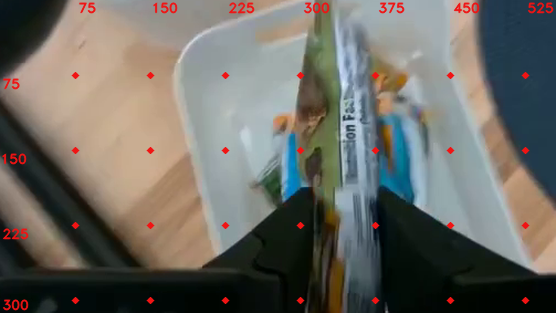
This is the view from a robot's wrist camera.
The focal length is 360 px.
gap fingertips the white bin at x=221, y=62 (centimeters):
13
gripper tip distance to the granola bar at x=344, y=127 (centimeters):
3
